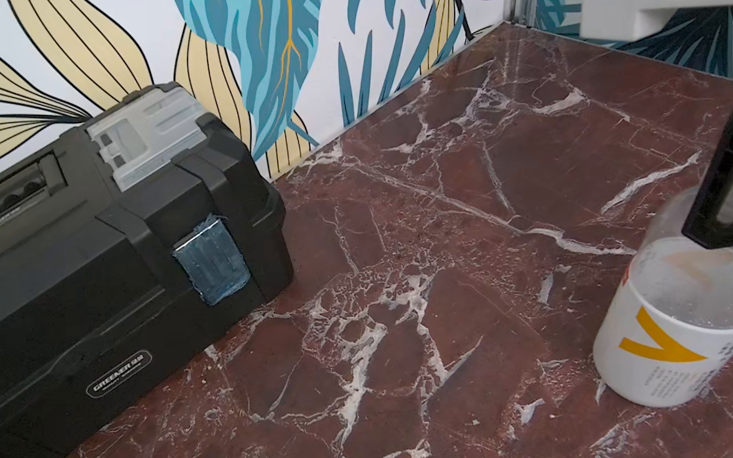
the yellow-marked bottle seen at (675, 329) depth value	27.2cm
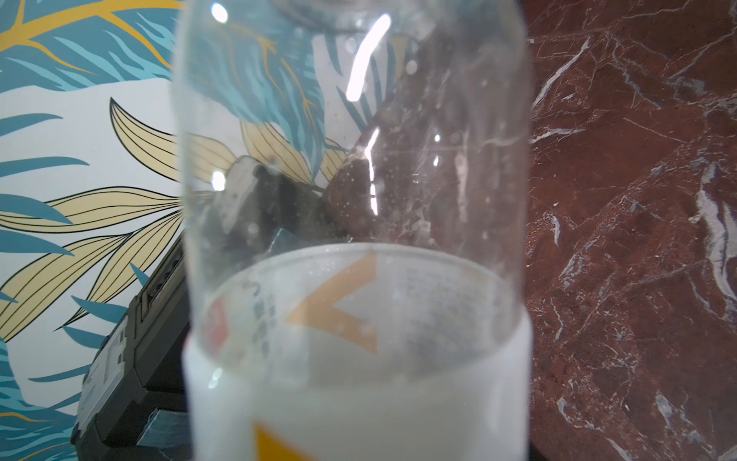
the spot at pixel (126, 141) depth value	38.8cm
